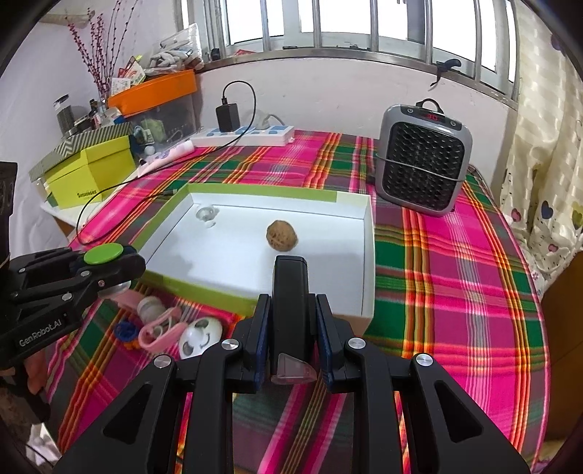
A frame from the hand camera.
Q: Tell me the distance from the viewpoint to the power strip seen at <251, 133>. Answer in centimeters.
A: About 43.6 centimeters
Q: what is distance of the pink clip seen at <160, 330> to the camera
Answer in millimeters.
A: About 157 millimeters
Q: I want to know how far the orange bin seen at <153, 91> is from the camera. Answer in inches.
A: About 15.0 inches
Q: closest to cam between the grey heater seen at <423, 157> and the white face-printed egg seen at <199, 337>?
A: The white face-printed egg
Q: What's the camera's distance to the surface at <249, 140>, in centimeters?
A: About 43.7 centimeters
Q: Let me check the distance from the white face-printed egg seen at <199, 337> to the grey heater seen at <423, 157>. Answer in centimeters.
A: About 28.2 centimeters
